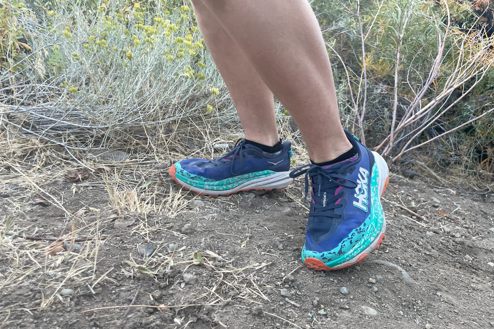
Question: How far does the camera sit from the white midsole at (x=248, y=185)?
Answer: 89.9 cm

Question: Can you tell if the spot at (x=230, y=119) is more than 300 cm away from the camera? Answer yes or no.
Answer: No

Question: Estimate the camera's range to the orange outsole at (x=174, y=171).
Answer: 90.4 cm

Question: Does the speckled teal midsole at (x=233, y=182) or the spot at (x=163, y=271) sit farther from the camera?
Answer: The speckled teal midsole at (x=233, y=182)

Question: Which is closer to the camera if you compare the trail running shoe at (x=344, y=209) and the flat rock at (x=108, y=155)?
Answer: The trail running shoe

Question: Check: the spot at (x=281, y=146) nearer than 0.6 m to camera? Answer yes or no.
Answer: No

